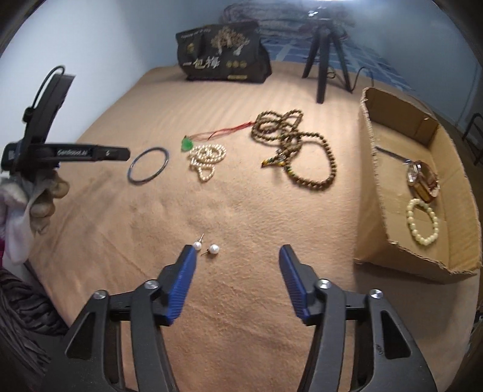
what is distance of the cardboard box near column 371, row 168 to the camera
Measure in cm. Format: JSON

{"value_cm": 13.3}

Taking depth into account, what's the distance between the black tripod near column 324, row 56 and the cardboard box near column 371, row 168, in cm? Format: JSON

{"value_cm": 25.9}

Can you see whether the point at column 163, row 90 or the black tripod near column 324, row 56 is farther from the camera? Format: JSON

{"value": "point at column 163, row 90"}

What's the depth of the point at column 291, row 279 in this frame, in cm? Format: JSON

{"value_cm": 8.8}

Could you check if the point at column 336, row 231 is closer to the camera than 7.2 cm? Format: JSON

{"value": false}

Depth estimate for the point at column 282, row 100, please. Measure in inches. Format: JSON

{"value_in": 11.5}

